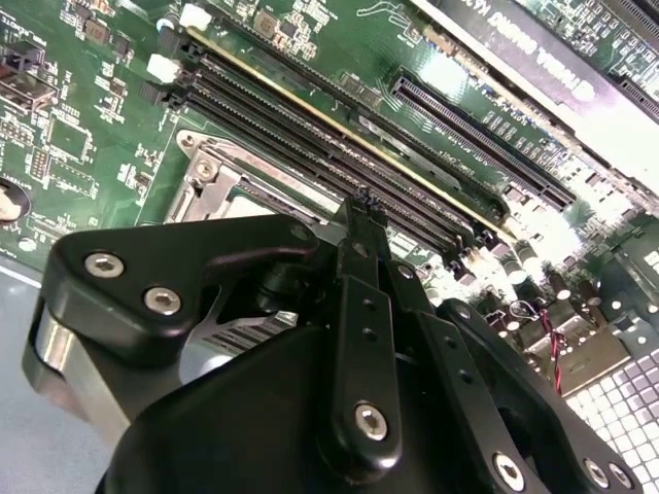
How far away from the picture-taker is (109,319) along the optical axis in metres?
0.066

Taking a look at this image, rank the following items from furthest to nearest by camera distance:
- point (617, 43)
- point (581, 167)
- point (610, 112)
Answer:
point (581, 167) > point (617, 43) > point (610, 112)

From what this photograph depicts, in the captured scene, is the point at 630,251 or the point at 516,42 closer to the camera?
the point at 516,42

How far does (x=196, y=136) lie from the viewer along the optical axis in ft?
0.558

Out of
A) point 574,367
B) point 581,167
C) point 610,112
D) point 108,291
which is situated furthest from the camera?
point 574,367

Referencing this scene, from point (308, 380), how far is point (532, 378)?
0.059 metres

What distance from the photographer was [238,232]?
0.325 ft

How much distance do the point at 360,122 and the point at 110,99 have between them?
0.341 feet

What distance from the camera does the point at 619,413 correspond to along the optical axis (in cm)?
17.4

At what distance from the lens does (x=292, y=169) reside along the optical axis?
0.580 feet

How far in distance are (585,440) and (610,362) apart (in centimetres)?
12.7

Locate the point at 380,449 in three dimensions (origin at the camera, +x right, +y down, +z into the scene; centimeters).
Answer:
(0.8, 3.0, 6.0)

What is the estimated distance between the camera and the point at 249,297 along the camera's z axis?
0.106m

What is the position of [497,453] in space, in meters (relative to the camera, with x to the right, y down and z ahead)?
(0.028, 0.035, 0.067)

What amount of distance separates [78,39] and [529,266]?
210 millimetres

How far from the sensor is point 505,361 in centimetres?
10.2

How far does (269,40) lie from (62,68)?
0.084 metres

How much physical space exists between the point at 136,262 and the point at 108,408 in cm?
2.5

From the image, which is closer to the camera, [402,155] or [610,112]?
[610,112]

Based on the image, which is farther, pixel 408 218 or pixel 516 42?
pixel 408 218

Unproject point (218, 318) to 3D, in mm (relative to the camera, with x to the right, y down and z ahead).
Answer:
(-27, 18, 101)

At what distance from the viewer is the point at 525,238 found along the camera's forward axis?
189mm

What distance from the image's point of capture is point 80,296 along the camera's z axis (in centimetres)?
6.6
